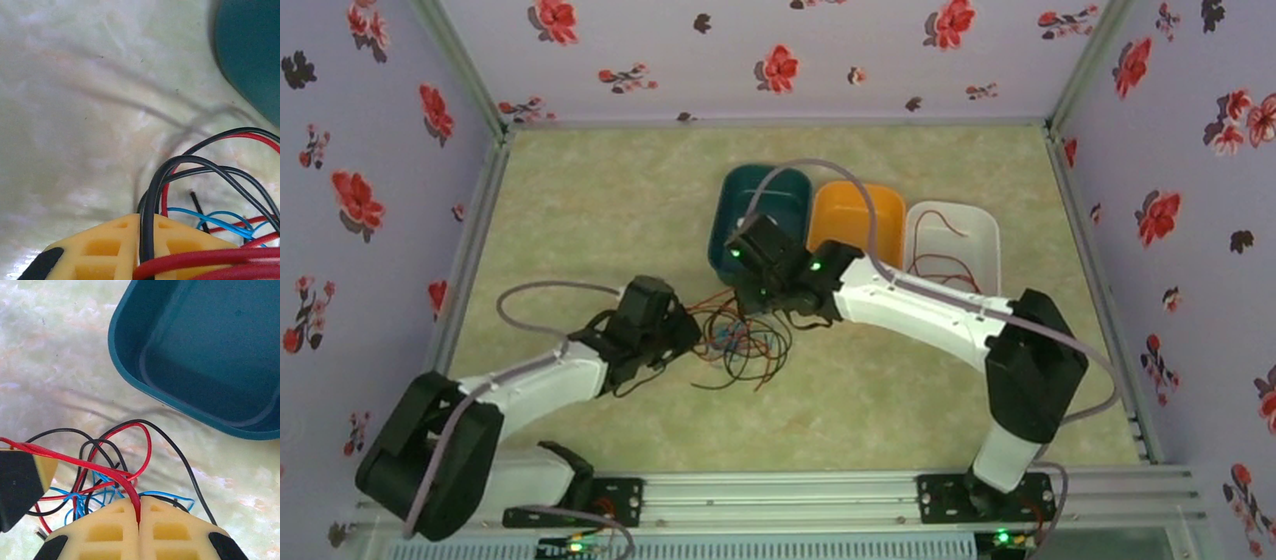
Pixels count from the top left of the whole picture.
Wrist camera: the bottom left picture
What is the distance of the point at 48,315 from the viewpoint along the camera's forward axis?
0.270m

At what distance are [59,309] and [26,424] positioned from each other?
0.464ft

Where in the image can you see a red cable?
(132, 493)

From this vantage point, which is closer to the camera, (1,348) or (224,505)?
(224,505)

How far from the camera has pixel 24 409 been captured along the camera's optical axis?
258 mm

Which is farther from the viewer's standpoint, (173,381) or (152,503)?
(173,381)

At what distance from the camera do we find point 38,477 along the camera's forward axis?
17.2 cm

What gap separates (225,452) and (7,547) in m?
0.247

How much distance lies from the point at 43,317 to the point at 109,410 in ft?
0.482

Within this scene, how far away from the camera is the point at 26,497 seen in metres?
0.163

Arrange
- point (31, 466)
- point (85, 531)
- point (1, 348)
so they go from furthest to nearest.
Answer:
point (1, 348) → point (31, 466) → point (85, 531)

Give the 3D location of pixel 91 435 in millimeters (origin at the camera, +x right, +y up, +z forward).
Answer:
(-51, -17, 239)

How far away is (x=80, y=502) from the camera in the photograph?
0.226 m

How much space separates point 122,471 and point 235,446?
109 mm

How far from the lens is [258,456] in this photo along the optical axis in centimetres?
20.7

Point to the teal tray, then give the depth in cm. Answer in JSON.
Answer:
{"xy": [121, 350], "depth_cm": 18.7}

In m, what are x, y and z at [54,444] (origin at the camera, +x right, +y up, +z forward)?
(-0.094, -0.026, 0.246)

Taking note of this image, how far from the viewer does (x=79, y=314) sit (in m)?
0.262

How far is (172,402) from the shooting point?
0.162 meters
